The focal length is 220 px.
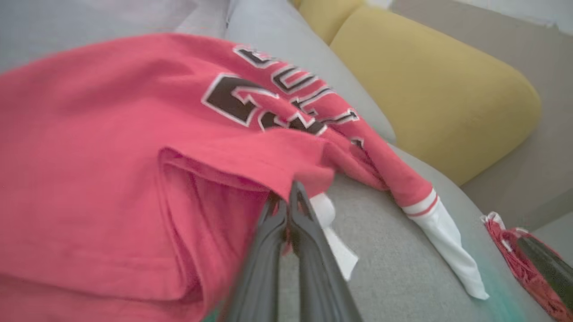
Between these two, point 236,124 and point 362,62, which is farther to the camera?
point 362,62

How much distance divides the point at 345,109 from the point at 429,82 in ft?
2.283

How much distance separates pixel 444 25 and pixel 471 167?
0.804m

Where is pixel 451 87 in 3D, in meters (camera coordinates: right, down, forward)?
(0.498, -0.254, 0.642)

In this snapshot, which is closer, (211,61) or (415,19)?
(211,61)

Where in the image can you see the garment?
[89,156]

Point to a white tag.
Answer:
(340, 250)

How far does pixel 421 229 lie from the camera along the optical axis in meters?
0.245

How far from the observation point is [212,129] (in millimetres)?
161

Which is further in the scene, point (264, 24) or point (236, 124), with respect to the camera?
point (264, 24)

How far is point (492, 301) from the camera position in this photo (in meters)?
0.236

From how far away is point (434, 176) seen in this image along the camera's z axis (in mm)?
499

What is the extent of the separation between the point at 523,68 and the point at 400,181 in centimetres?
94.4

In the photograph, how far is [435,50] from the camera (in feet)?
2.424

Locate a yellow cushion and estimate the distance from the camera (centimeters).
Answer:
(429, 89), 70.3 centimeters

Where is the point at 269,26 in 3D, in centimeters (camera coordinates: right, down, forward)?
(-5.8, -50.1, 74.6)

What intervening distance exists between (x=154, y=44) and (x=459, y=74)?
0.799m

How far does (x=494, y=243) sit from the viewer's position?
37.4cm

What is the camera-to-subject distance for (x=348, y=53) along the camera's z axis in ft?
3.942

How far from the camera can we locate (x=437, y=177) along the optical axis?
0.503 meters
